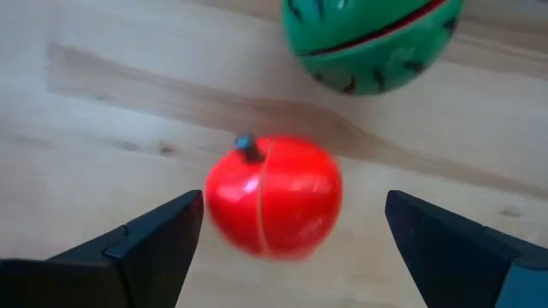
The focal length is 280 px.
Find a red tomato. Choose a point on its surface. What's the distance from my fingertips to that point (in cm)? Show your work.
Where the fingertips would meet: at (301, 204), depth ≈ 11.0 cm
Red tomato: at (273, 196), depth ≈ 10.6 cm
Ahead = object depth - fingertip depth = 10.6 - 11.0 = -0.4 cm
Right of the fingertips ≈ -1.1 cm
Down from the fingertips ≈ -0.4 cm
Total distance = √(ahead² + right² + down²) = √((-0.4)² + (-1.1)² + (-0.4)²) = 1.2 cm
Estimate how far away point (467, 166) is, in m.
0.155
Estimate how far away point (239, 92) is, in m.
0.143
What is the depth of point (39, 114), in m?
0.145
